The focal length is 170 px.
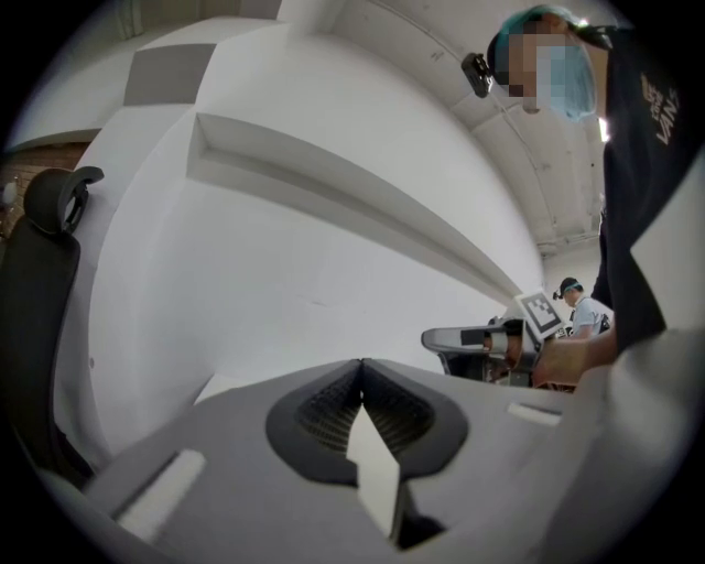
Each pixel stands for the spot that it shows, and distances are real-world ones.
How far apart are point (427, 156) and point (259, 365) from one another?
3.524ft

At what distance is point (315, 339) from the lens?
52.6cm

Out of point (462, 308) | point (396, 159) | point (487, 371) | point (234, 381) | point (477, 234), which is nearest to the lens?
point (487, 371)

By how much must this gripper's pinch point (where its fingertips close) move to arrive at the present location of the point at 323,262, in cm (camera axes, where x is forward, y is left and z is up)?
(45.3, 11.4, 11.3)

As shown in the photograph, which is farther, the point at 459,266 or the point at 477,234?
the point at 459,266

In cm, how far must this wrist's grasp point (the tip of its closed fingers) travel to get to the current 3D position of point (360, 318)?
50.1

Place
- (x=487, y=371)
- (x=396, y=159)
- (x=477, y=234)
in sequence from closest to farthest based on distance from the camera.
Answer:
(x=487, y=371) < (x=396, y=159) < (x=477, y=234)

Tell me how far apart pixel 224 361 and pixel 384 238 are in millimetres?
730

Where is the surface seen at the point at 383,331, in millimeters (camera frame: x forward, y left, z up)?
(640, -118, -203)

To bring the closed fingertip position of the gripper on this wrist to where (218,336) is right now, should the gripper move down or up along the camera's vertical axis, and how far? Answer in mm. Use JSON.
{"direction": "down", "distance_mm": 115}

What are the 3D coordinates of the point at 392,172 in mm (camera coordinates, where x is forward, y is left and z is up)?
(523, -137, 384)

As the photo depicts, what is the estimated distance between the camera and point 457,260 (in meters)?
0.902

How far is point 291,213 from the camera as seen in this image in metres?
0.530

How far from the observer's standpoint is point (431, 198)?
598mm

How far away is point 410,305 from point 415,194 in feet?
1.507

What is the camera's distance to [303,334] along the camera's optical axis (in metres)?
0.511

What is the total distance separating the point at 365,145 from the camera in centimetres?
48.7

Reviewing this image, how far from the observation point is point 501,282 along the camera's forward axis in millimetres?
1073

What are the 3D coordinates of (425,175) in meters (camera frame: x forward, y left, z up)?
(0.604, -0.303, 0.442)

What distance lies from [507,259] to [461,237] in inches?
24.92

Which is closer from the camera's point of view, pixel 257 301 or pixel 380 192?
pixel 257 301

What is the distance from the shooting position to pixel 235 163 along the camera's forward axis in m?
0.449

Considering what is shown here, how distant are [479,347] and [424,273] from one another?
623 mm

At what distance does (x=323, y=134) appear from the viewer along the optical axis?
42.3 centimetres

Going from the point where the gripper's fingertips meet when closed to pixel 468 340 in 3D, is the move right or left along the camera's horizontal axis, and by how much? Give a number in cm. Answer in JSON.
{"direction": "right", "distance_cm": 14.4}

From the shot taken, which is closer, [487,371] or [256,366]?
[487,371]

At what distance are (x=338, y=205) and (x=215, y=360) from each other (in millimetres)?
678
